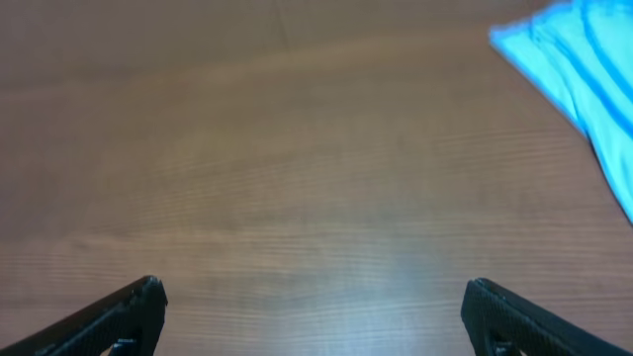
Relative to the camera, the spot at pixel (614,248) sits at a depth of 11.3 inches.
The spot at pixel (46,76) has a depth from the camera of 26.4 inches.
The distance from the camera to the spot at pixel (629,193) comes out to 12.1 inches.
